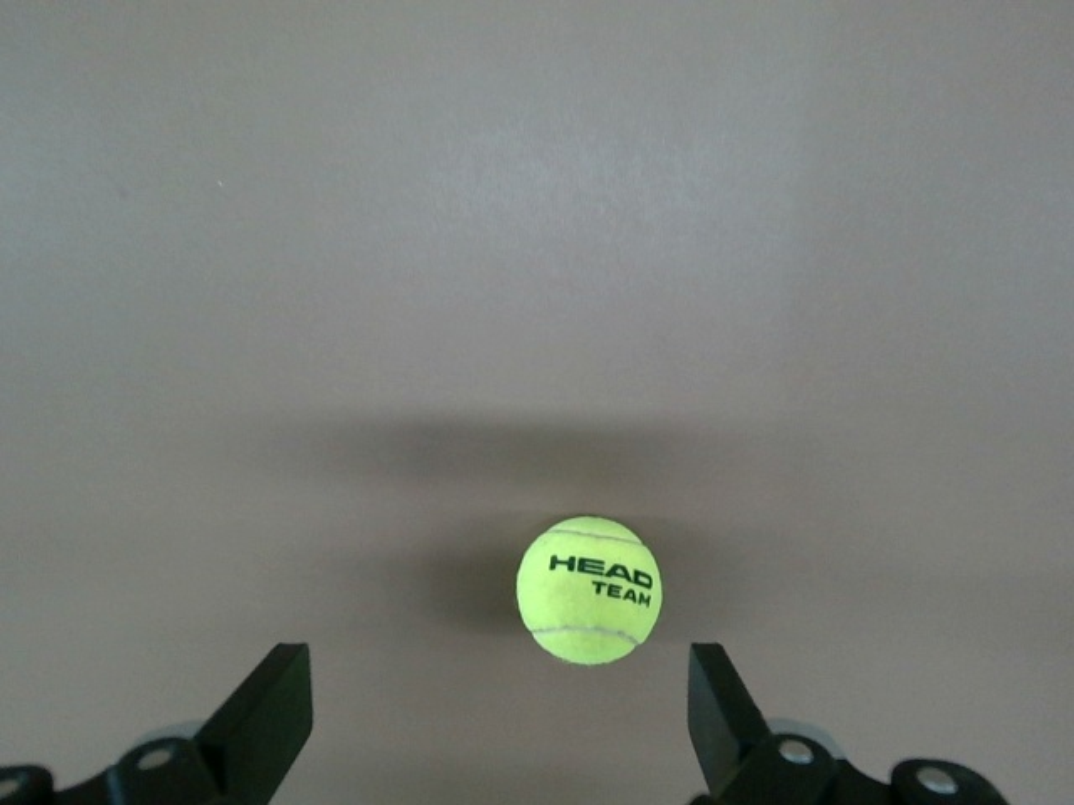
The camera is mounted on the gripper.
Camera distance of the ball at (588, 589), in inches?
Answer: It's 10.8 in away.
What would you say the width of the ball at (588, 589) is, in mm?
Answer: 65 mm
